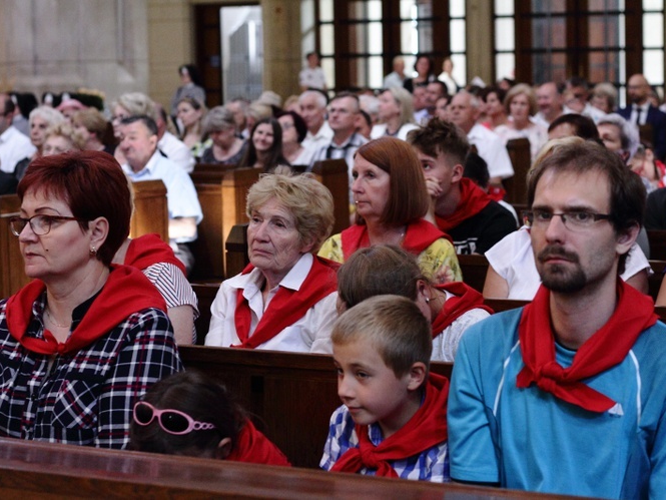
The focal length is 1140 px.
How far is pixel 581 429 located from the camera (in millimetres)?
2147

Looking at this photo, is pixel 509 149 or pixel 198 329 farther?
pixel 509 149

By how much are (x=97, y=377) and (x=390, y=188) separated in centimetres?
163

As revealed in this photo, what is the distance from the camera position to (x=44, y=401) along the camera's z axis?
2.63 m

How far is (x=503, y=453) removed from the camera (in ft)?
7.29

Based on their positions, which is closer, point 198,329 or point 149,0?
point 198,329

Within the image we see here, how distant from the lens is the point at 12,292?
18.4 ft

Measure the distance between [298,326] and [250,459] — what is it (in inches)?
45.7

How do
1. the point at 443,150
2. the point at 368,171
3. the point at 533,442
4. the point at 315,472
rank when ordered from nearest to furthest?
the point at 315,472 → the point at 533,442 → the point at 368,171 → the point at 443,150

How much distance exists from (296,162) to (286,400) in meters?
5.85

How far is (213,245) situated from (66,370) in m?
4.31

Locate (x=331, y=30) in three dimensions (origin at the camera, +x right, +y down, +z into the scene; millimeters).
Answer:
(-16, -3438, 17829)

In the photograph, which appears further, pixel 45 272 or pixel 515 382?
pixel 45 272

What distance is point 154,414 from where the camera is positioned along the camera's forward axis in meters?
2.37

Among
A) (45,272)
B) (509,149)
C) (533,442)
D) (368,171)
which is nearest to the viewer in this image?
(533,442)

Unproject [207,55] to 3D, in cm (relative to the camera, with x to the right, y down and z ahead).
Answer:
(-197, -305, 1788)

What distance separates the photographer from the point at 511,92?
10420 millimetres

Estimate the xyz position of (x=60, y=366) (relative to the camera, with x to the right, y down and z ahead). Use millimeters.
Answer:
(-637, 272, 2665)

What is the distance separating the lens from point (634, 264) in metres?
3.97

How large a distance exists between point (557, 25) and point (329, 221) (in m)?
14.3

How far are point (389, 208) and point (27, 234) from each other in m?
1.59

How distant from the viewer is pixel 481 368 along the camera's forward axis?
2.26 m

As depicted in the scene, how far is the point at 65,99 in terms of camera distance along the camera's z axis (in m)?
12.6
